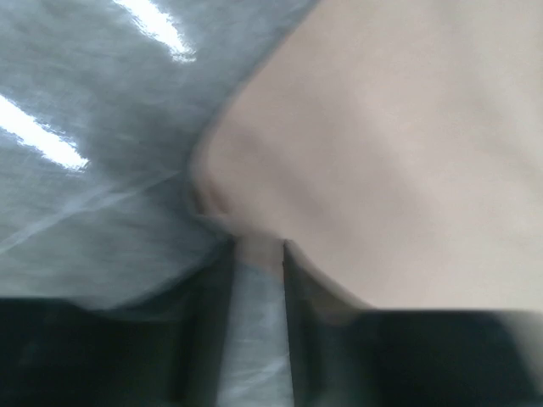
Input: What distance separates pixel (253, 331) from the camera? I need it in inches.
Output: 7 inches
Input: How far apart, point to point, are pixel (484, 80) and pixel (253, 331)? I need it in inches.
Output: 7 inches
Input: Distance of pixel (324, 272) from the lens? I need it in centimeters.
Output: 18 centimeters
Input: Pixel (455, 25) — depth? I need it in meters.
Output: 0.15 meters
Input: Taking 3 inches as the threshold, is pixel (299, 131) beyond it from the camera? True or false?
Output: true
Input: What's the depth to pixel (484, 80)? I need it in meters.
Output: 0.17 meters
